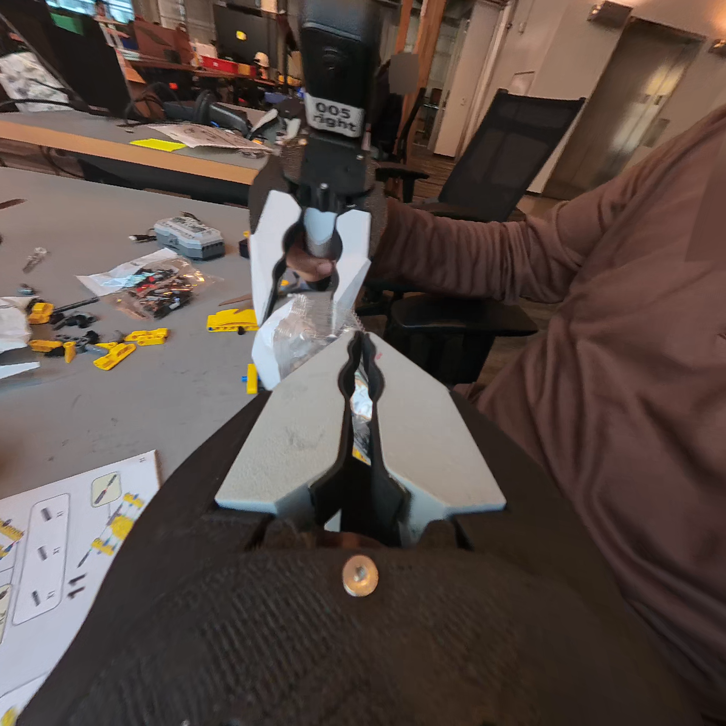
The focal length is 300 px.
Please compute the straight-line distance between the surface at (x=312, y=235) and the grey battery box at (x=188, y=238). Round it.
30 centimetres

Looking at this photo, what's the depth of the grey battery box at (x=188, y=238)? Round it.
45 centimetres

the depth at the surface at (x=214, y=422)? Round it.
26 centimetres

Which is nearer in depth, the surface at (x=624, y=624) or the surface at (x=27, y=156)?
The surface at (x=624, y=624)

Give the depth of the surface at (x=312, y=235) relative to the camera. Round it.
25 centimetres

